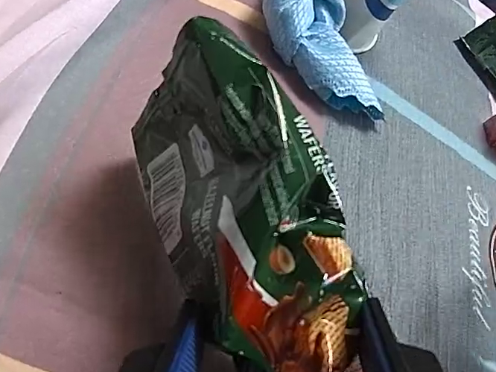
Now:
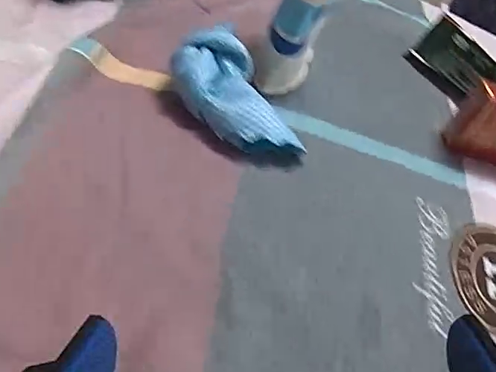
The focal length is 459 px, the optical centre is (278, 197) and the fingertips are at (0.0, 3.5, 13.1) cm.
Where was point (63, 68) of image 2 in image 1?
out of view
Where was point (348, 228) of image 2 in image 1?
[414, 202]
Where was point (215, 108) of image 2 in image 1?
[309, 54]
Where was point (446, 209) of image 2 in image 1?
[488, 200]
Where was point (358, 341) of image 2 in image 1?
[421, 315]
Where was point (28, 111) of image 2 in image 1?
[108, 15]
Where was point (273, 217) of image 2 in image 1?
[353, 178]
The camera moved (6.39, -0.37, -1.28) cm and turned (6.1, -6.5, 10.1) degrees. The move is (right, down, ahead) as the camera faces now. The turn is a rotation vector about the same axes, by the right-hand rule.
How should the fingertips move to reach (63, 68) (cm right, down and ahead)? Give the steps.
Same point in image 1: out of view, so can't triangulate
Depth ≈ 22.6 cm
Right of the camera ≈ -11.9 cm
Down from the camera ≈ -7.1 cm
Offset = (right, down, depth) − fingertips = (-11.9, -7.1, 22.6) − (0.0, 3.5, 13.1) = (-11.9, -10.6, 9.5) cm
Between the fingers? no
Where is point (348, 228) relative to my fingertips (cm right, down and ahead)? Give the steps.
Same point in image 1: (414, 202)
Lens distortion: small
Without the rotation = (414, 202) rotated by (-6.1, 6.5, -10.1) degrees = (476, 222)
Shift in x = 476 − 348 = 128 px
Pixels from centre = 476 − 278 = 198 px
Depth = (focal length × move right − pixels from centre × move ahead) ÷ shift = (459 × 6.39 − 198 × (-1.28)) ÷ 128 = (2933.01 − (-253.44)) ÷ 128 = 3186.45 ÷ 128 = 24.9 cm
Right of the camera = (x − centre x) × depth ÷ focal length = (348 − 278) × 24.9 ÷ 459 = 3.8 cm
Down from the camera = (y − centre y) × depth ÷ focal length = (228 − 197) × 24.9 ÷ 459 = 1.7 cm
Offset = (right, down, depth) − fingertips = (3.8, 1.7, 24.9) − (0.0, 3.5, 13.1) = (3.8, -1.8, 11.8) cm
Between the fingers? no
